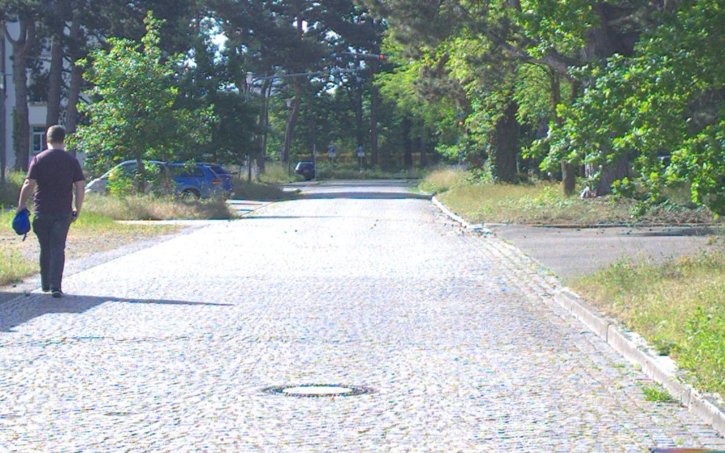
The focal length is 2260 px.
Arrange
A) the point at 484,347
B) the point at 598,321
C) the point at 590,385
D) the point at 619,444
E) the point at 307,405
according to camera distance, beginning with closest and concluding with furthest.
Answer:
the point at 619,444 → the point at 307,405 → the point at 590,385 → the point at 484,347 → the point at 598,321

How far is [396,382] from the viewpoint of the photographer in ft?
51.2

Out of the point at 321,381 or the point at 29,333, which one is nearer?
the point at 321,381

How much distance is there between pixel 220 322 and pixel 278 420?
7.00 meters

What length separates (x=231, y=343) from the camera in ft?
60.2

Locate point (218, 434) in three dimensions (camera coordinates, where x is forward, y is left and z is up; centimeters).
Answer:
(1253, 79, -115)

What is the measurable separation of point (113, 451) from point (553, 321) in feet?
34.3

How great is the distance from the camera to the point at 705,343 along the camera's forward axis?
1602 cm

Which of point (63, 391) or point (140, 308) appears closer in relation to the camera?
point (63, 391)

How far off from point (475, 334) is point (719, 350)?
16.4ft

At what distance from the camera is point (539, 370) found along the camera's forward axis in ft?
54.4

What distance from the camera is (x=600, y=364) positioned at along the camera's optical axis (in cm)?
1725

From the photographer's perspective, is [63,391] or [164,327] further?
[164,327]

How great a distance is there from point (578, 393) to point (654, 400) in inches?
23.0

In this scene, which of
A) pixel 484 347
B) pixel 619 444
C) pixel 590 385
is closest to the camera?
pixel 619 444

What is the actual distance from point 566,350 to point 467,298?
20.3 feet

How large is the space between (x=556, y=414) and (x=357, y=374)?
2.70m

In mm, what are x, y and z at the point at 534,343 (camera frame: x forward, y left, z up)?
(19043, -1444, -969)

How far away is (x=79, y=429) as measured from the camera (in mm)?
12899

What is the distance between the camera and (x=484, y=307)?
23.2 metres

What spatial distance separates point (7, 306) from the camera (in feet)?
73.4

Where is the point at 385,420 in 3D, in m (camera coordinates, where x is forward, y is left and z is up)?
(13.30, -0.14, -1.13)

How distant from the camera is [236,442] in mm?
12194
